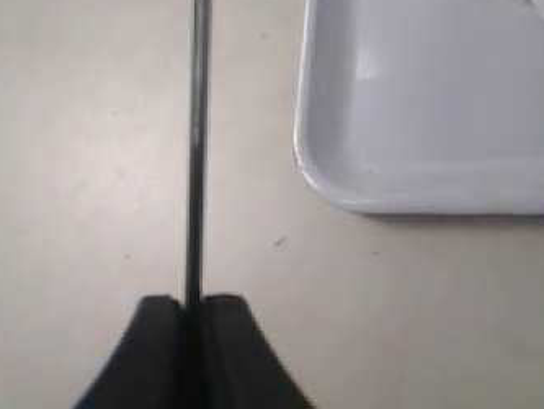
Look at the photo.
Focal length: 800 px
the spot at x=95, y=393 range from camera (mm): 88
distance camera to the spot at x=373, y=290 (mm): 286
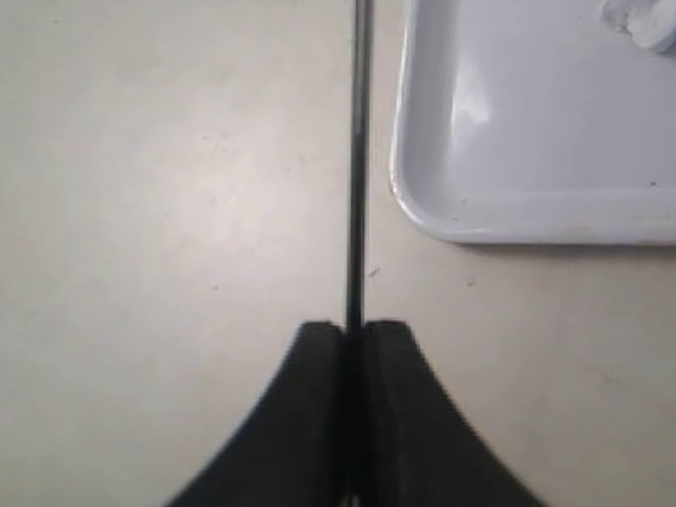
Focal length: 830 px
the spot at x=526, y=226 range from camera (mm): 268
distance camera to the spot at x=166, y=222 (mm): 378
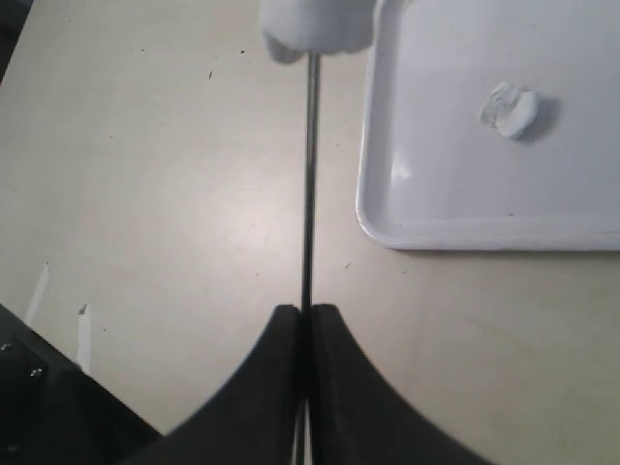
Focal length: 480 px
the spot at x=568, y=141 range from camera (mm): 247
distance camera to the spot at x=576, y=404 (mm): 216
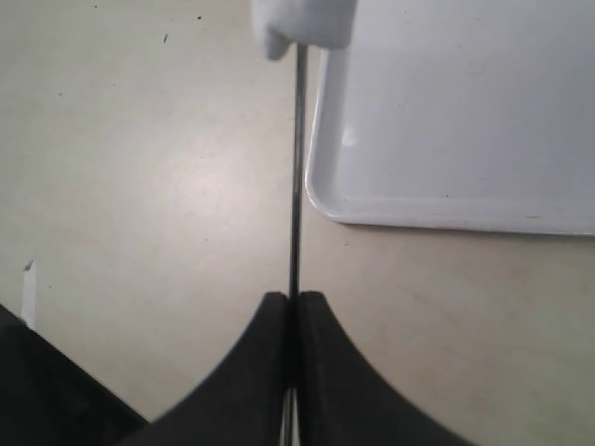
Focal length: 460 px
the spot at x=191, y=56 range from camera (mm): 415
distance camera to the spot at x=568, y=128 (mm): 243
